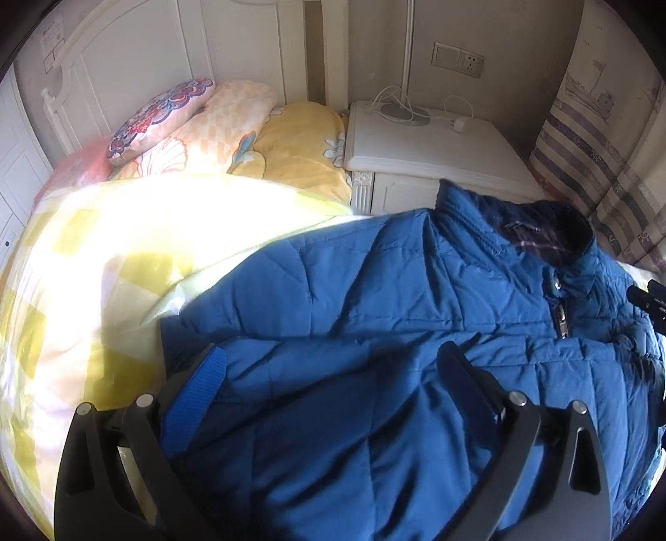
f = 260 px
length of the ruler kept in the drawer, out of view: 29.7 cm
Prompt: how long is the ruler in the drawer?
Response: 29.7 cm

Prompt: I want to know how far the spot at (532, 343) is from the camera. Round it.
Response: About 14 centimetres.

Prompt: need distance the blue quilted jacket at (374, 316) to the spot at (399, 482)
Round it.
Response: 10 centimetres

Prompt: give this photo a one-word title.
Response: bedroom

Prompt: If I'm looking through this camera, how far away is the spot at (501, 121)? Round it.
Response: I'd say 66 centimetres.

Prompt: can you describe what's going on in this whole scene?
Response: a blue quilted garment is laid out on a bed with yellow and white checked bedding, with black gripper fingers in the foreground. behind it are patterned pillows, a white headboard and a white bedside cabinet with a cable on top. a patterned curtain hangs on the right.

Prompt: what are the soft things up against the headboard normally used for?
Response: they're normally used for resting your head on while you sleep.

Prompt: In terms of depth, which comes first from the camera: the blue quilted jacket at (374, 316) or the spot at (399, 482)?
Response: The spot at (399, 482) is nearer the lens.

